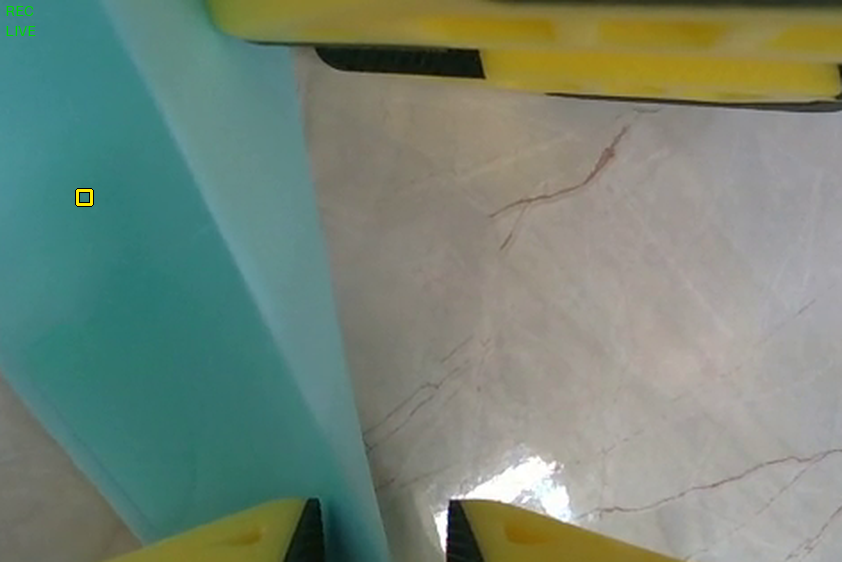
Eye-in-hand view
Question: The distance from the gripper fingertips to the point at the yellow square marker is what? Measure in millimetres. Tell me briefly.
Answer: 57 mm away.

